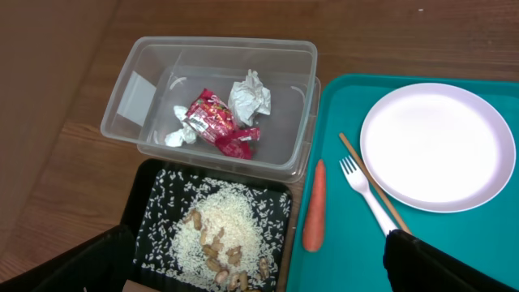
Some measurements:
Under 0.2 m from my fingertips to the black tray @ (x=143, y=276)? True or false?
Answer:
False.
Would you say the teal tray @ (x=474, y=234) is left or right of the gripper?
Answer:
In this image, the teal tray @ (x=474, y=234) sits on the gripper's right.
After a 0.1 m push forward along its pointing axis, is the end effector still shy of the teal tray @ (x=474, y=234)? True or false?
Answer:
True.
how much distance between gripper fingers and the white fork @ (x=355, y=178)
I need it in m.
Answer:
Right now, the white fork @ (x=355, y=178) is 0.319 m from the gripper tips.
How far away along the pointing direction is the red wrapper @ (x=209, y=118) from the gripper fingertips (m)?
Answer:
The forward offset of the red wrapper @ (x=209, y=118) from the gripper's fingertips along the tool axis is 0.332 m.
teleop check: sideways distance from claw to the carrot @ (x=316, y=214) (m)?
Answer:
Compared with the fingertips, the carrot @ (x=316, y=214) sits off to the side by 0.078 m to the right.
How far in front of the tool tip does the carrot @ (x=316, y=214) sit along the gripper's axis, ignoring sideways offset (m)?
Answer:
The approach depth from the fingertips to the carrot @ (x=316, y=214) is about 0.217 m.
